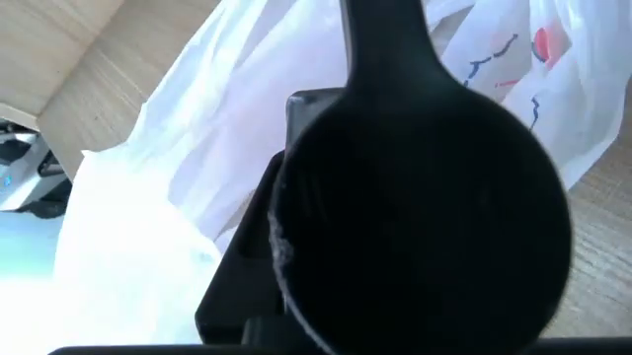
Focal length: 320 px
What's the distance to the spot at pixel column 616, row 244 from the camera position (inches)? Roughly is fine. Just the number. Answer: 6
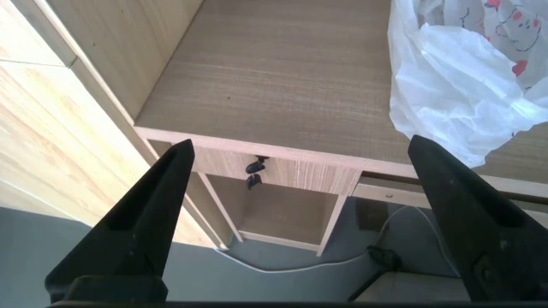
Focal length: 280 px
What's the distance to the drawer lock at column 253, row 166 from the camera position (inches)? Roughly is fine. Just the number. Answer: 15
